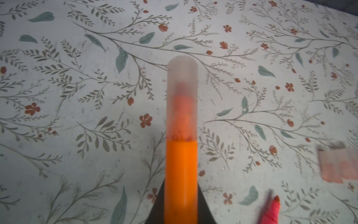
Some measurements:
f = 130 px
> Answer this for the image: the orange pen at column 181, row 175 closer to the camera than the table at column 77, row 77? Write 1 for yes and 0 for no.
1
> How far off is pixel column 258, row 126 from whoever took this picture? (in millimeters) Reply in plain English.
The camera sees pixel column 258, row 126 at a depth of 178 mm.
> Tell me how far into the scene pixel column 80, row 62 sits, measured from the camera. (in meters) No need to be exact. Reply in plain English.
Seen from the camera, pixel column 80, row 62 lies at a depth of 0.17 m.
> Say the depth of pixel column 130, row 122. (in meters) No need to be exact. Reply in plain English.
The z-distance from the camera to pixel column 130, row 122 is 0.15 m.
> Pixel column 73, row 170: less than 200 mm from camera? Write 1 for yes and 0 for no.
1
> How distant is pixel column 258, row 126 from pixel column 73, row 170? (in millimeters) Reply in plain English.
The real-world distance between pixel column 73, row 170 and pixel column 258, row 126 is approximately 231 mm.
